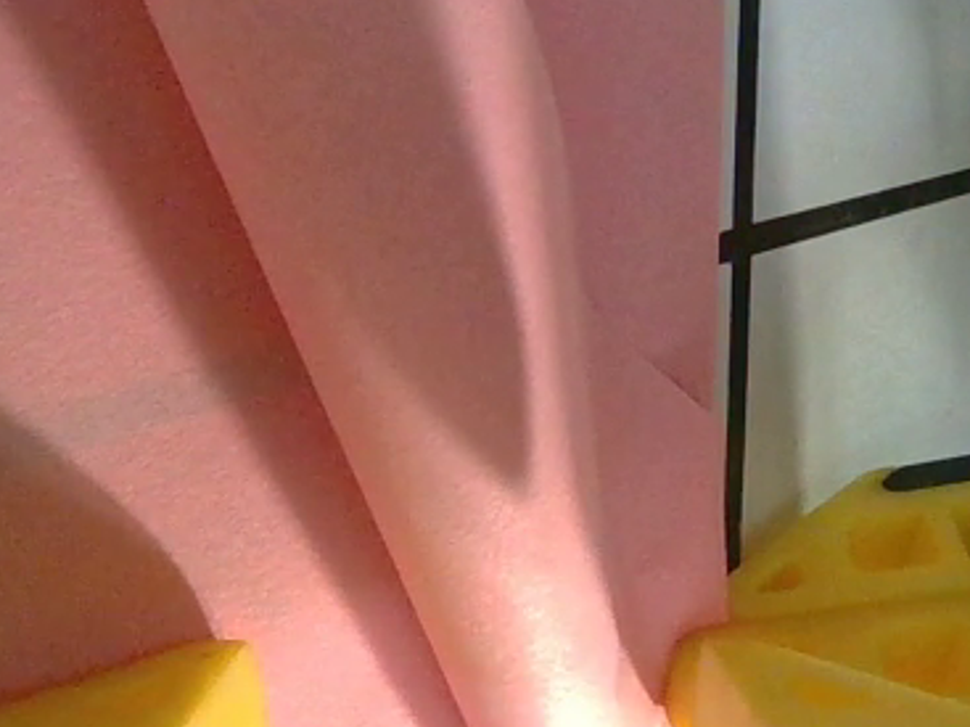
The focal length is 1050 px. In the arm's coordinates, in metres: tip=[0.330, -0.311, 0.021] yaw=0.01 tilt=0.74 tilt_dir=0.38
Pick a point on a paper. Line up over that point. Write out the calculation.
Paper: at (27, 434)
Spot straight below the gripper: (403, 644)
Error right in the picture ≈ -0.032 m
Error up in the picture ≈ 0.028 m
Picture right, in the arm's axes = (cos(yaw), sin(yaw)) = (cos(0.01), sin(0.01)) = (1.000, 0.010)
Picture up, in the arm's axes = (-sin(yaw), cos(yaw)) = (-0.010, 1.000)
Move = error right * picture right + error up * picture up = -0.032 * (1.000, 0.010) + 0.028 * (-0.010, 1.000) = (-0.032, 0.028) m
Goal = tip + move = (0.330, -0.311) + (-0.032, 0.028) = (0.298, -0.283) m
Distance to move = sqrt((-0.032)^2 + 0.028^2) = 0.043 m
Lined up before moving (within 0.02 m)? 0.043 >= 0.02, so no
